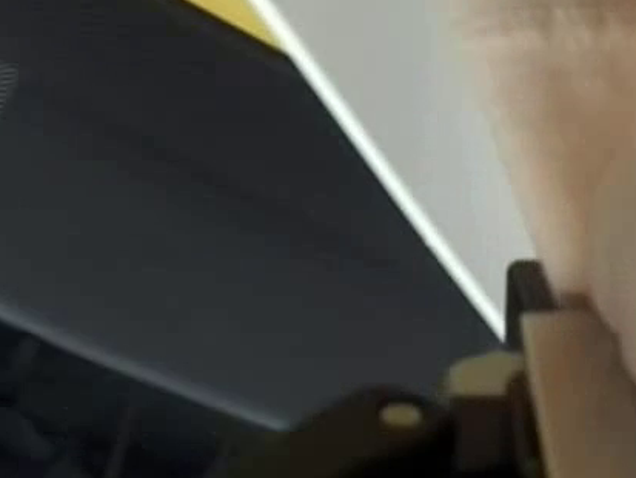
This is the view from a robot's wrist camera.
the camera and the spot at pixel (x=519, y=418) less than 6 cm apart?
nope

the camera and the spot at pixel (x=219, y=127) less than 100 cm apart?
yep

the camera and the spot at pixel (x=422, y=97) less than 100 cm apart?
yep

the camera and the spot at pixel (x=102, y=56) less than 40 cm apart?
nope

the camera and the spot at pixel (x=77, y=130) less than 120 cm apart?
yep

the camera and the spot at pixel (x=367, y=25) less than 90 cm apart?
yep

